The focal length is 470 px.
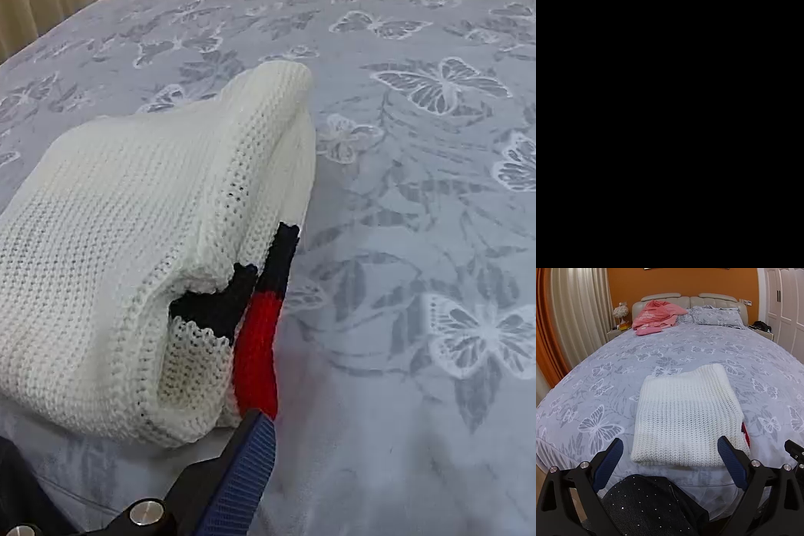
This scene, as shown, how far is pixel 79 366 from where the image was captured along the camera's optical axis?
0.21 meters

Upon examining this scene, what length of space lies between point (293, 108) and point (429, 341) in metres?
0.16

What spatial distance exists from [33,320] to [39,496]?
0.10 meters

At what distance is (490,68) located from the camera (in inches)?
17.73

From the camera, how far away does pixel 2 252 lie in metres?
0.27

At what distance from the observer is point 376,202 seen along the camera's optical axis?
0.32 metres

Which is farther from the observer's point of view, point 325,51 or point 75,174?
point 325,51

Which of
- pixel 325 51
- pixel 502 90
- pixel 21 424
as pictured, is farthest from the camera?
pixel 325 51

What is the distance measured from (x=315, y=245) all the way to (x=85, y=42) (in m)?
0.75

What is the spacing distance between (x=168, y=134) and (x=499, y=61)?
15.35 inches

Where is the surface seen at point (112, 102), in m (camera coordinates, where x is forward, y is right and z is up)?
(0.529, -0.196, 0.194)

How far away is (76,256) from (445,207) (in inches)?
9.18

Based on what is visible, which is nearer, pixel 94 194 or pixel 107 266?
pixel 107 266

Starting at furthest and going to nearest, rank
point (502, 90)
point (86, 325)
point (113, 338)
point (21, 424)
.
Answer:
point (502, 90), point (21, 424), point (86, 325), point (113, 338)

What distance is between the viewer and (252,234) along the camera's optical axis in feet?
0.77

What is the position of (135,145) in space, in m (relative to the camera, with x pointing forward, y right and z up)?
(0.302, -0.091, 0.080)

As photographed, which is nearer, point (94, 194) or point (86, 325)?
point (86, 325)

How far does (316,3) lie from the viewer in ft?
2.27

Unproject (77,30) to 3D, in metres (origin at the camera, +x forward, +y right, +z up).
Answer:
(0.878, -0.443, 0.497)

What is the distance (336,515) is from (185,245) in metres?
0.13

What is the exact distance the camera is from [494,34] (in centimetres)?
52.8

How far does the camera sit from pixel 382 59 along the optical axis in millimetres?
491

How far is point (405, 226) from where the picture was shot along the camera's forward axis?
0.30 metres
